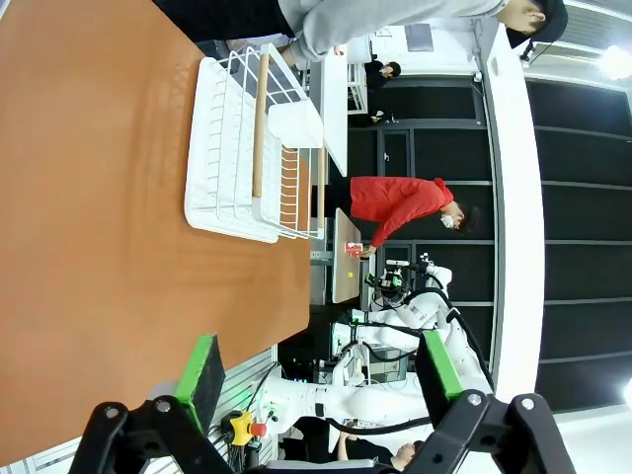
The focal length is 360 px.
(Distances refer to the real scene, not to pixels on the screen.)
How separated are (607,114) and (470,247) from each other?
3096mm

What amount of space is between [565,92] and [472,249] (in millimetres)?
2849

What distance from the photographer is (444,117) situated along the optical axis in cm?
507.6

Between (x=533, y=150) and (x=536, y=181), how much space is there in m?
0.44

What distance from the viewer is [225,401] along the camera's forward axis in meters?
0.83

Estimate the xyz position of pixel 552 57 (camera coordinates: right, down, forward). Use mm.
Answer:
(3580, -2787, 4053)

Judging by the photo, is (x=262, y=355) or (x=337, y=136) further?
(x=337, y=136)

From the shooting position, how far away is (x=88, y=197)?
347 millimetres

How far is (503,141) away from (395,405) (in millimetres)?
4492

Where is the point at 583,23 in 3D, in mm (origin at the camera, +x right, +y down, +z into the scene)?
(3383, -2770, 2963)

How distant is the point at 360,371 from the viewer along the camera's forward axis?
8.552ft

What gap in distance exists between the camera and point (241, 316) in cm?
74.5

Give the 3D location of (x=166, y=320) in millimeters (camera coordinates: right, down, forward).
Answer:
(-220, 115, 491)

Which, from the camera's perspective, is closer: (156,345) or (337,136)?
(156,345)

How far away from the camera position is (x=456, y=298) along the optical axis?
4.69 meters

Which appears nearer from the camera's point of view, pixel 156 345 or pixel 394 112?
pixel 156 345

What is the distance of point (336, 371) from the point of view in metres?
2.18

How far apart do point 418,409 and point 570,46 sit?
5.08 metres

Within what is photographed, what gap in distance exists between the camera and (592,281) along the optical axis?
12.393 feet

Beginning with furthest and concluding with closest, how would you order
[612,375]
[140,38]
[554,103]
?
[554,103]
[612,375]
[140,38]

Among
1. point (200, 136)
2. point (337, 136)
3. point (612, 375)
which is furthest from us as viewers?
point (612, 375)

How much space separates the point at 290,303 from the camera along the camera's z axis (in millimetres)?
1073

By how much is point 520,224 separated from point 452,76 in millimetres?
2663
